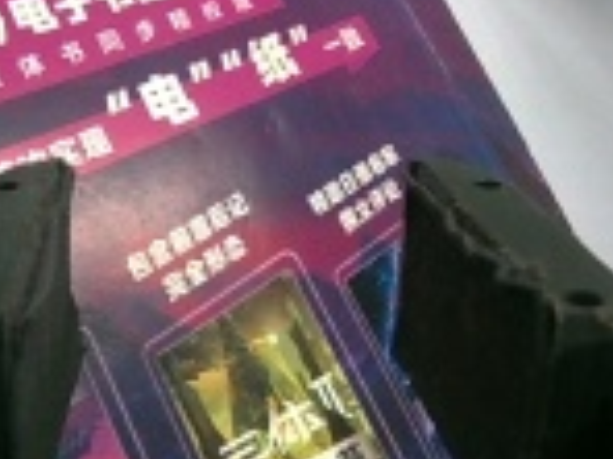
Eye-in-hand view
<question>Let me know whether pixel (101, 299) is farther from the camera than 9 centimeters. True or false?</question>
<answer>true</answer>
